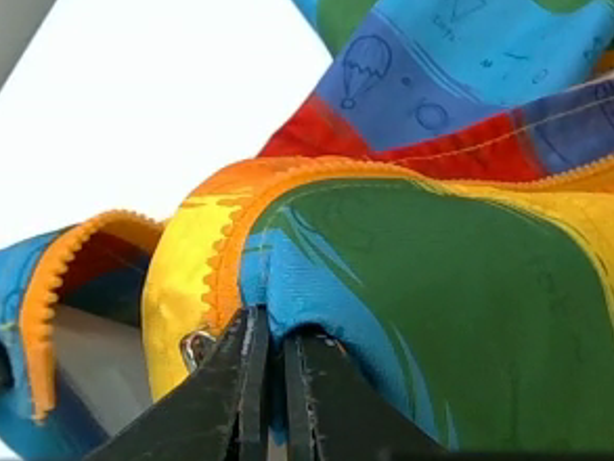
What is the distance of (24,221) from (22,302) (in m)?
0.414

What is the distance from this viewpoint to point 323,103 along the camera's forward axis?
39.3 cm

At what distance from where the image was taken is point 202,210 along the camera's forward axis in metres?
0.167

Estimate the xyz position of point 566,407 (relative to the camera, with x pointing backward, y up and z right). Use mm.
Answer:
(-157, -33, 48)

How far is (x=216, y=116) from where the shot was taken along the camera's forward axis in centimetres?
50.3

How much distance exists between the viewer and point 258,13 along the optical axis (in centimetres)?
53.4

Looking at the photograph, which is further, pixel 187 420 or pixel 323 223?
pixel 323 223

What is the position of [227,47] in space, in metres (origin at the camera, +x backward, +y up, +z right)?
(-0.534, 0.119, -0.052)

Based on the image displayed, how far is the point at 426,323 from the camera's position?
143 mm

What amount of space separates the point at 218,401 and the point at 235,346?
2.4 cm

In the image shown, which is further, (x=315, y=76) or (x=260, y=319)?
(x=315, y=76)

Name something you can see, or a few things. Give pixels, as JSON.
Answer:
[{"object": "small metal zipper slider", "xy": [202, 340]}]

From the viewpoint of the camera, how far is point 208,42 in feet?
1.803

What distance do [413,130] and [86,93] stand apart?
311 mm

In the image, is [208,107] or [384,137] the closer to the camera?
[384,137]

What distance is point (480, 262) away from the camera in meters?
0.156

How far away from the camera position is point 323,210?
15.5 cm

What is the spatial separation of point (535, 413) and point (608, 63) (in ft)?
0.759
